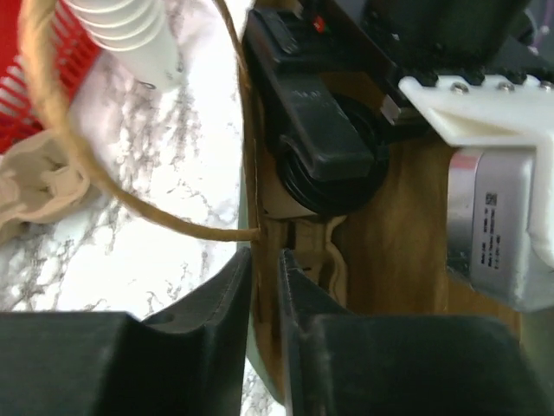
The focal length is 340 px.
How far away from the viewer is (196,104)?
1.563ft

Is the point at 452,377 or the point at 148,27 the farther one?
the point at 148,27

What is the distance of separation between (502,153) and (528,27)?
21.38 inches

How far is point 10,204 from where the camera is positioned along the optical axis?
397 mm

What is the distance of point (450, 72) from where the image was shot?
4.58 inches

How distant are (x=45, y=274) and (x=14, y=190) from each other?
0.375 ft

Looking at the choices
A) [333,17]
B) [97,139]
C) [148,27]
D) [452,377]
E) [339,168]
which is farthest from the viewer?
[97,139]

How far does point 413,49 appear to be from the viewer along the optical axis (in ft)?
0.396

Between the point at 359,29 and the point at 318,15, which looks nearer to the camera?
the point at 359,29

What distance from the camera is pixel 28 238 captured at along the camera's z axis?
0.450 metres

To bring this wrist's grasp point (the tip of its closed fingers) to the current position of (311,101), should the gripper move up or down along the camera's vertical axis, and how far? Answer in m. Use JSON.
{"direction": "up", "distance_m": 0.061}

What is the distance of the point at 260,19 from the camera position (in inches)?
6.03

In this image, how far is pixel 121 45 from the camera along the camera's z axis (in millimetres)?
369

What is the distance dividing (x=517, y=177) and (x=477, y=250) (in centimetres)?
2.2

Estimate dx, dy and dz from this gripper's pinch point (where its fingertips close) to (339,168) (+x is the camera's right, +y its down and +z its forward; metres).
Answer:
(0.027, -0.033, -0.035)

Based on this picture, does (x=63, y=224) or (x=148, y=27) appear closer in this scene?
(x=148, y=27)

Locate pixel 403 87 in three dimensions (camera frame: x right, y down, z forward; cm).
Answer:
(4.1, -4.1, 11.0)

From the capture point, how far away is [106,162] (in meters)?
0.466

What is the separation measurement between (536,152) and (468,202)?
19 mm

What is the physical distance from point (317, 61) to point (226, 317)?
0.359 ft

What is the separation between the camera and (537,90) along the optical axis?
116mm

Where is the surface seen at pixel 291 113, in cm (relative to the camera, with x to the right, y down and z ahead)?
(0.4, -3.6, 12.6)

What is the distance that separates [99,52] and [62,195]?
0.728 ft

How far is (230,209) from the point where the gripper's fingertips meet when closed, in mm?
300

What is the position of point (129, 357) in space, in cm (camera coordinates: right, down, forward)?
(-1.6, 1.5, 3.5)

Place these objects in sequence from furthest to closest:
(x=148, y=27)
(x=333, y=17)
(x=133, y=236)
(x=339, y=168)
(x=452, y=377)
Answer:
(x=133, y=236)
(x=148, y=27)
(x=333, y=17)
(x=339, y=168)
(x=452, y=377)

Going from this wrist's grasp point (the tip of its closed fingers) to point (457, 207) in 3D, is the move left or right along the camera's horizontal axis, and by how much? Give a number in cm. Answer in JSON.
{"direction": "right", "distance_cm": 5.6}
